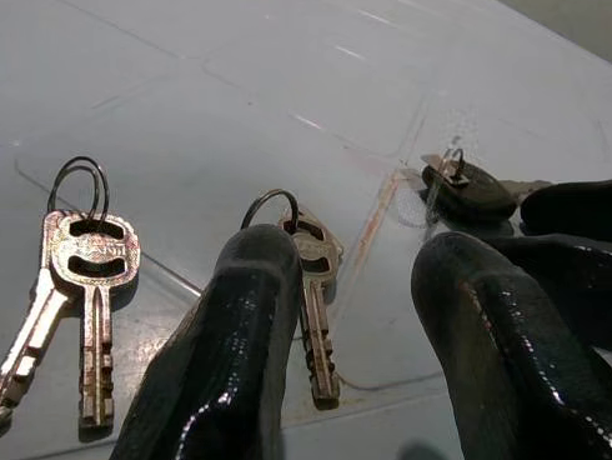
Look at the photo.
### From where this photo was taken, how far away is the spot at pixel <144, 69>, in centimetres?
22.6

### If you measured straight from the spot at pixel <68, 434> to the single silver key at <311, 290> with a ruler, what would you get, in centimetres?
6.4

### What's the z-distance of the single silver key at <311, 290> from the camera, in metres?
0.137

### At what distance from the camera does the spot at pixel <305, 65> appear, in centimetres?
27.8

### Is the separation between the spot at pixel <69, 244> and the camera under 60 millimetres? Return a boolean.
false

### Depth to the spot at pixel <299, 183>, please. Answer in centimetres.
18.3

